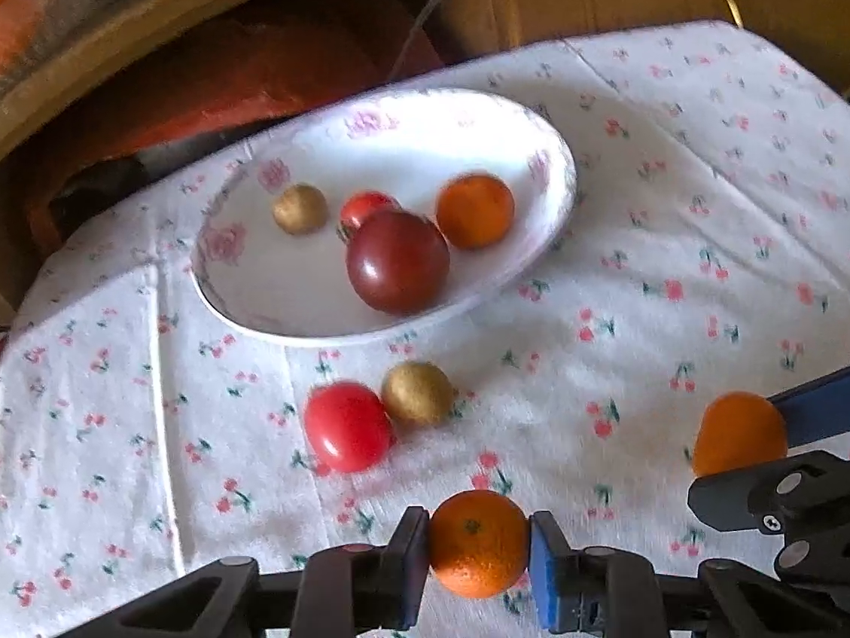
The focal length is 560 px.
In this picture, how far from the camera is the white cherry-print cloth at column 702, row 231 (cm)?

approximately 24.4 cm

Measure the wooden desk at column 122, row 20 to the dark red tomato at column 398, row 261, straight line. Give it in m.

approximately 0.210 m

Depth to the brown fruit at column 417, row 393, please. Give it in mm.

approximately 194 mm

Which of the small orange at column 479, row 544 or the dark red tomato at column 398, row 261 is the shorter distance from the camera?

the small orange

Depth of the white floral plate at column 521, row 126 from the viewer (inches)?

approximately 10.4 in

